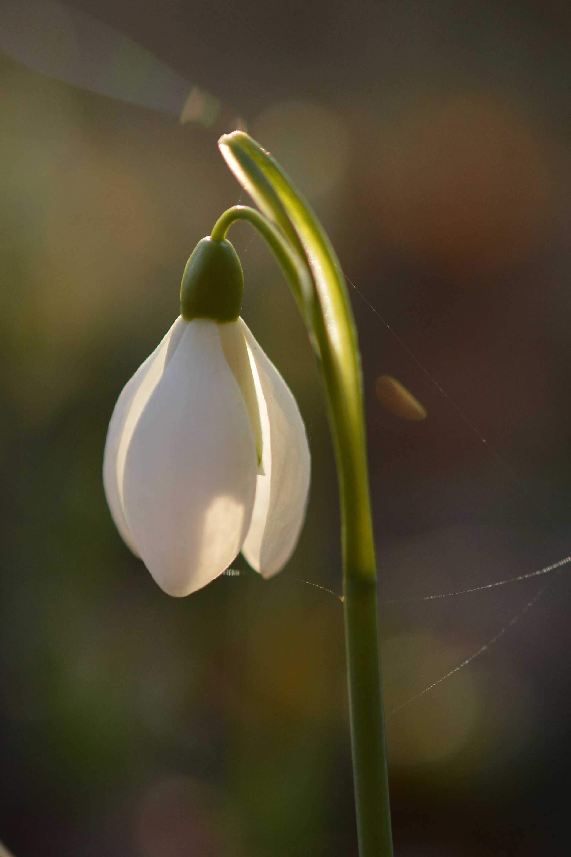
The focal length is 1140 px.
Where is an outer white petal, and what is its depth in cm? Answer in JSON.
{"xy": [190, 468], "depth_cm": 9.2}
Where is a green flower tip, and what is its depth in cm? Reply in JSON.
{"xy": [212, 283], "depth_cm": 9.8}
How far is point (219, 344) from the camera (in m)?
0.098
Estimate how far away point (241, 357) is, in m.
0.099
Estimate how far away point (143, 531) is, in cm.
9.3
